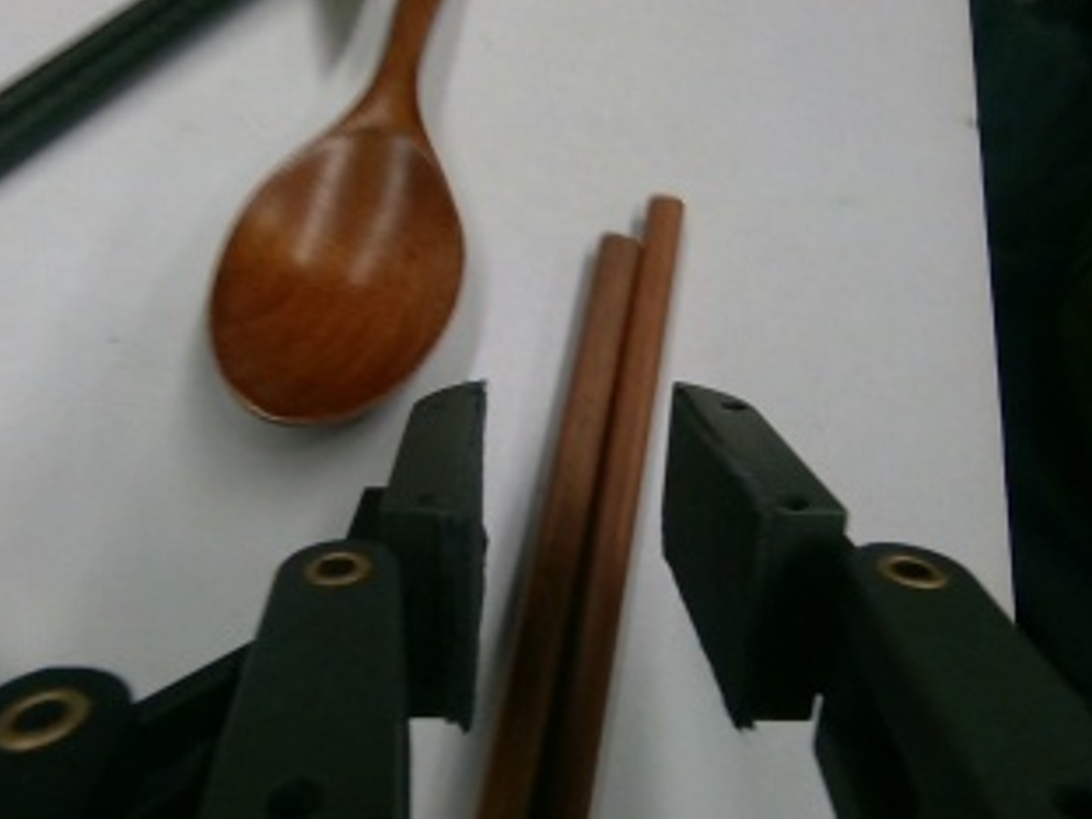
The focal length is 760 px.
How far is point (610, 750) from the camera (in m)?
0.116
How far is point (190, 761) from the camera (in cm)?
6.1
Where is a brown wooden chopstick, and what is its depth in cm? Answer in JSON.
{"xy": [607, 313], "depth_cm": 14.2}
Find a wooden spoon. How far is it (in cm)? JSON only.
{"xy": [344, 257], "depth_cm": 12.8}
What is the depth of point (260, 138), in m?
0.159
